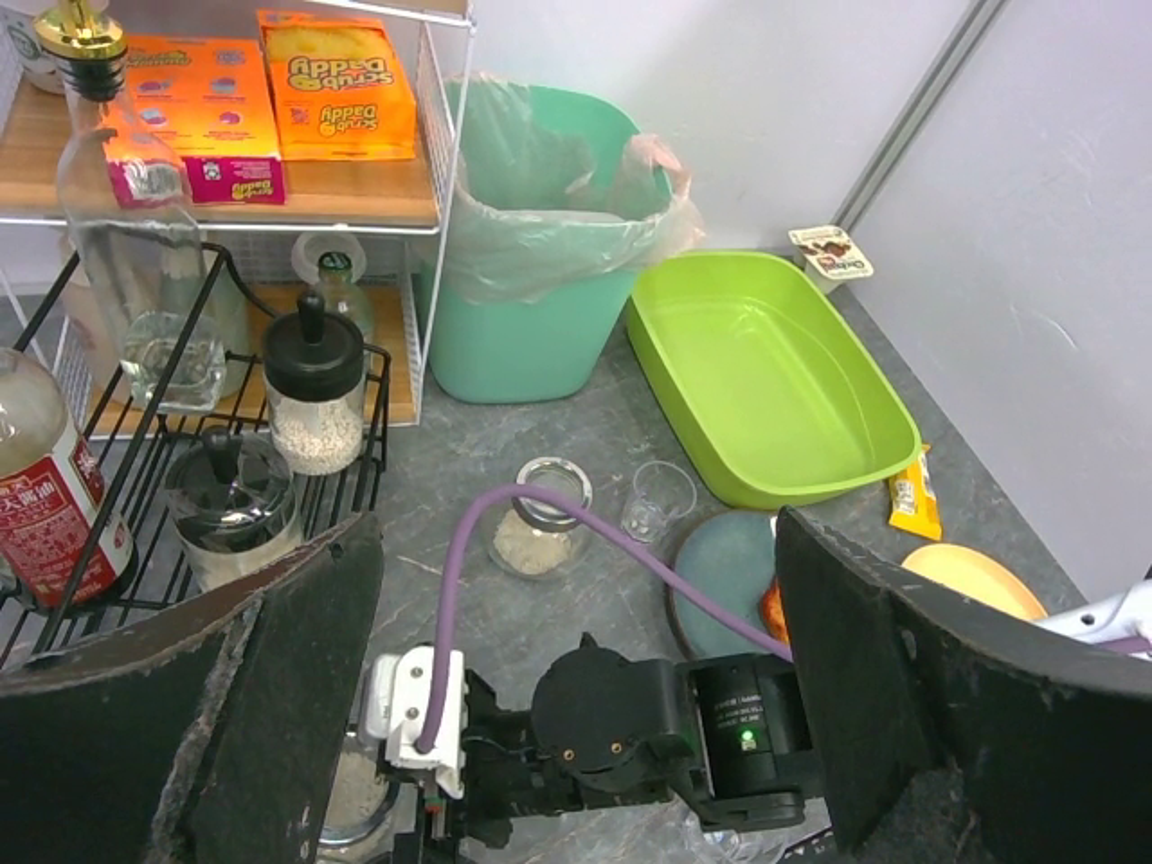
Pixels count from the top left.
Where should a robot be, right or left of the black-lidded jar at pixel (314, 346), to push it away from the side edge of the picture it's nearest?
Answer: left
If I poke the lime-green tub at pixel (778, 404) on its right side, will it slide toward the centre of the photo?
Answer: yes
